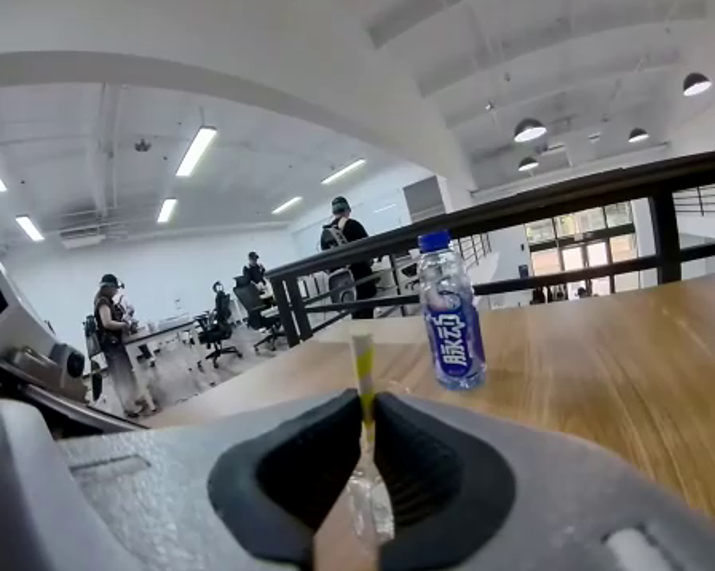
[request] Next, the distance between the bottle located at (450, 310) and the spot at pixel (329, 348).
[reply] About 40 centimetres
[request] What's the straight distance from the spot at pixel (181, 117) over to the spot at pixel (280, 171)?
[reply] About 248 centimetres
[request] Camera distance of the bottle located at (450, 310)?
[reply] About 27 centimetres
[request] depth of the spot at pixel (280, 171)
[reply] About 491 centimetres
